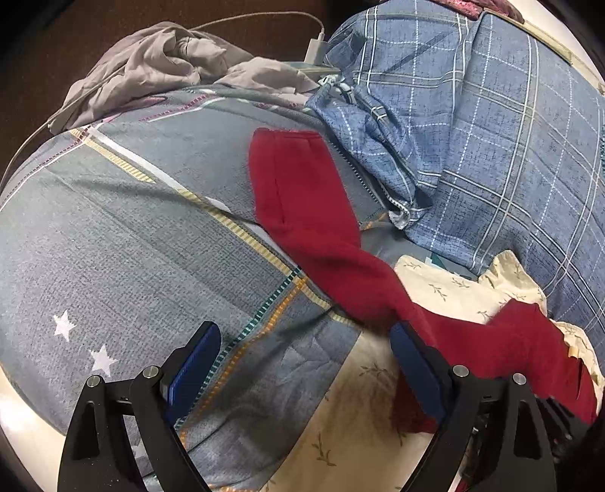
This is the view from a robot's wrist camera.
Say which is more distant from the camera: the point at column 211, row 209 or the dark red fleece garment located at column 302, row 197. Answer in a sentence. Of the point at column 211, row 209 and the dark red fleece garment located at column 302, row 197, the one farther from the camera is the dark red fleece garment located at column 302, row 197.
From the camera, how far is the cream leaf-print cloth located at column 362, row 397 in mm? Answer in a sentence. The z-distance from the camera to the cream leaf-print cloth located at column 362, row 397 is 152mm.
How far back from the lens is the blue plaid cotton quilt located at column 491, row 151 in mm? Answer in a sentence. Seen from the camera, the blue plaid cotton quilt located at column 491, row 151 lies at a depth of 216mm.
